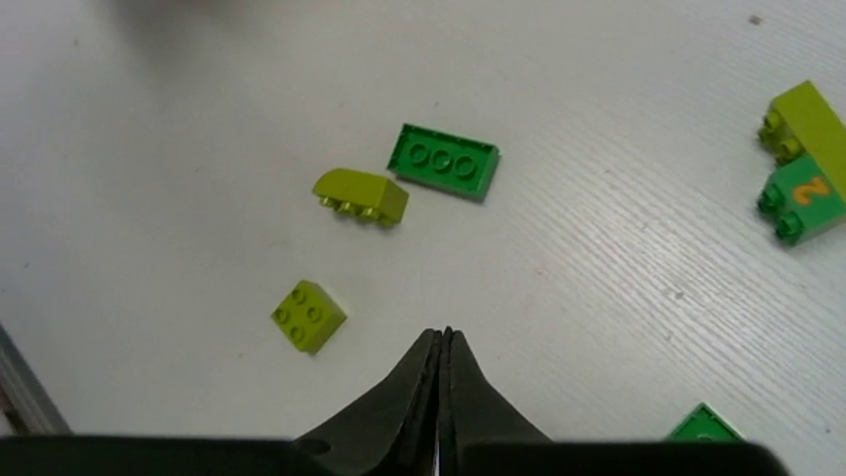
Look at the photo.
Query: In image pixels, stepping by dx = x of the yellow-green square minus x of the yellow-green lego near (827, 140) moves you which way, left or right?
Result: Left.
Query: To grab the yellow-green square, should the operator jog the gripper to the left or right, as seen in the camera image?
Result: Left.
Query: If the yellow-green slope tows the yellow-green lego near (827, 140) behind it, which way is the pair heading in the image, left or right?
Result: Left.
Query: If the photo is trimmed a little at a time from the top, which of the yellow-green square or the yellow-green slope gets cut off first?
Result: The yellow-green slope.
